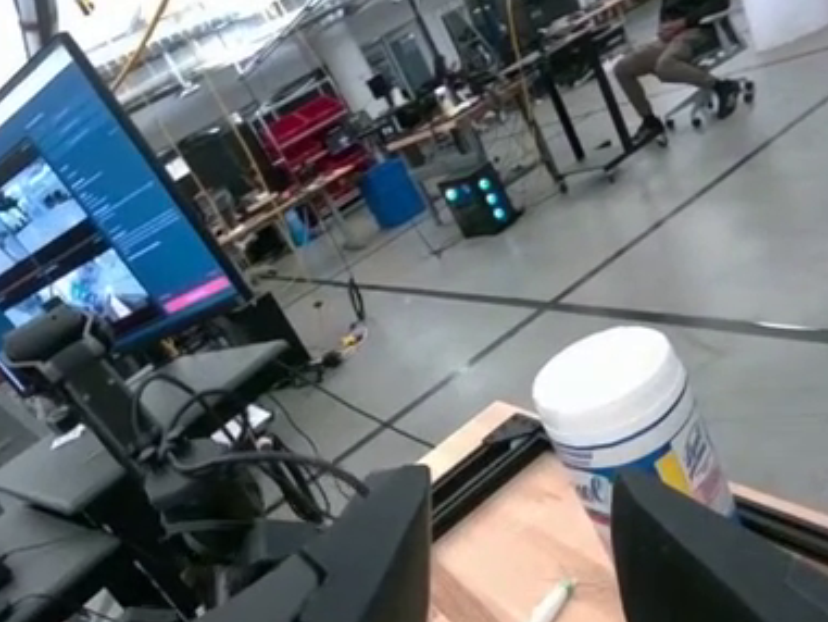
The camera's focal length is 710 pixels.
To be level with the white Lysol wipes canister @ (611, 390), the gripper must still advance 34.8 centimetres.
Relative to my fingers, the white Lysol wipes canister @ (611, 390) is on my right.
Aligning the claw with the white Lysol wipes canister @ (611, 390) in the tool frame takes 9.3 centimetres to the right and 12.1 centimetres down.
